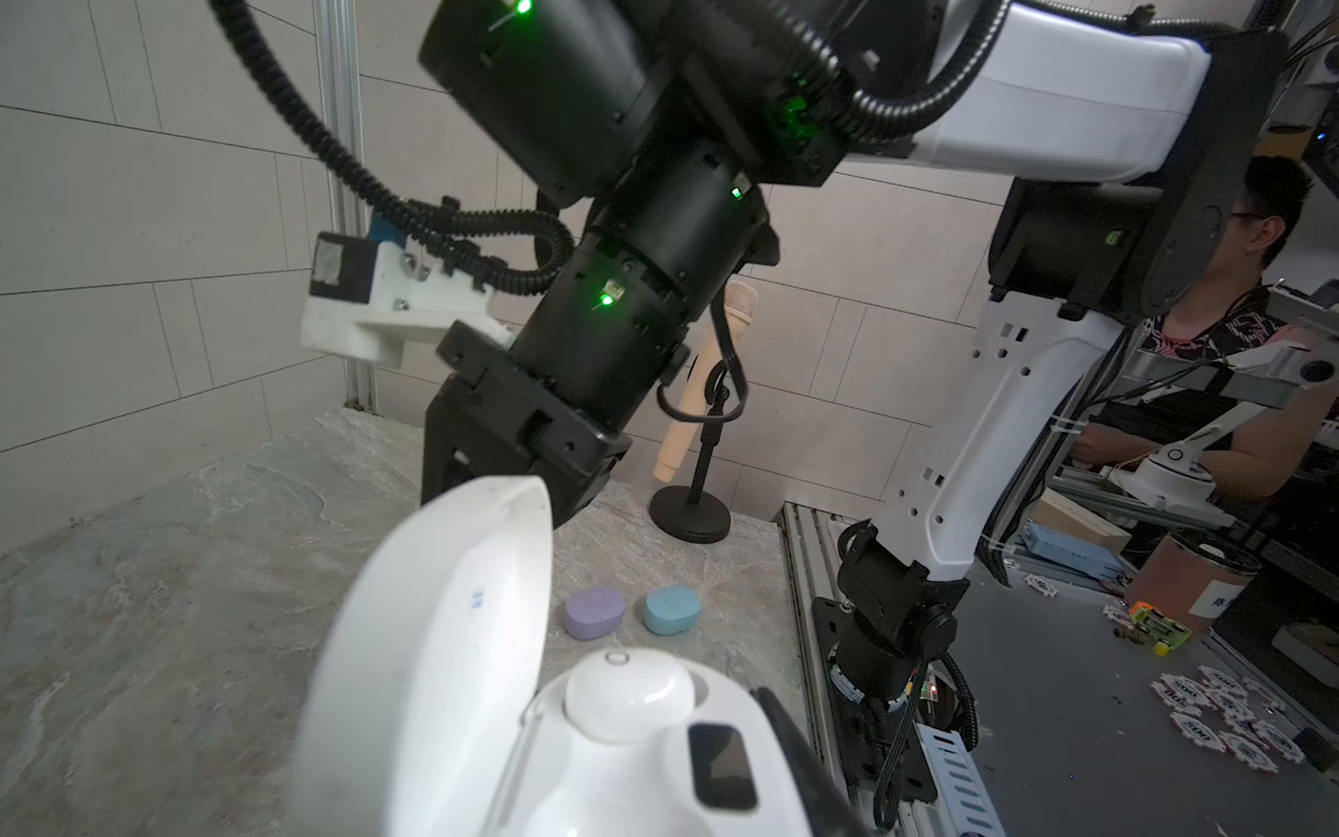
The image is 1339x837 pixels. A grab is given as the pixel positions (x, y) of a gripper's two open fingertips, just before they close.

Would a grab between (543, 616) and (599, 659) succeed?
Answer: No

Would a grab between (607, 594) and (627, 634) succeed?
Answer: Yes

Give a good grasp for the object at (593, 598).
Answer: [[561, 603], [616, 644]]

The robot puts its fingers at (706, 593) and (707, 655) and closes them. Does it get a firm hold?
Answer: No

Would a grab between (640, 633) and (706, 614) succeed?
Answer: Yes

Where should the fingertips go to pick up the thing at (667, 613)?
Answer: [[642, 599], [697, 638]]

